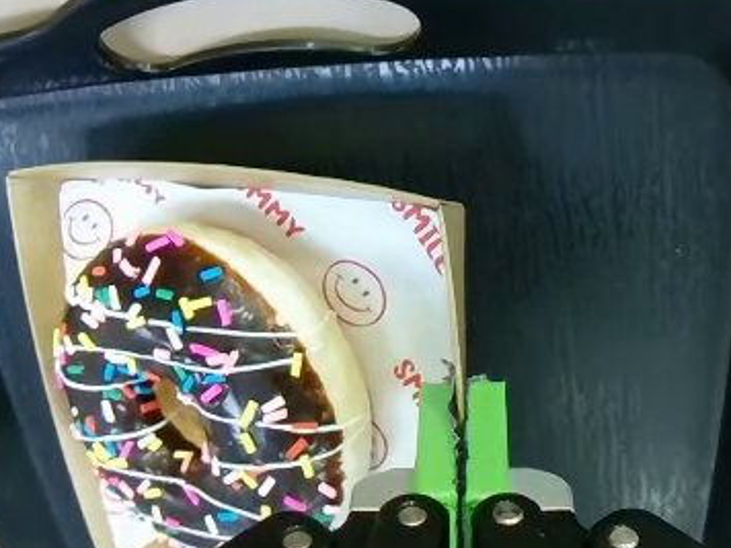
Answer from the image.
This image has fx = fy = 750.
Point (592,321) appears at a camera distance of 7.8 inches.
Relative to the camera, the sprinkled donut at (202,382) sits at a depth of 6.8 inches.
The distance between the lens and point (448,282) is 6.1 inches.
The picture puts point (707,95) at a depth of 6.6 inches.
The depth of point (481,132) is 7.3 inches.
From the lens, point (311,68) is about 7.4 inches away.
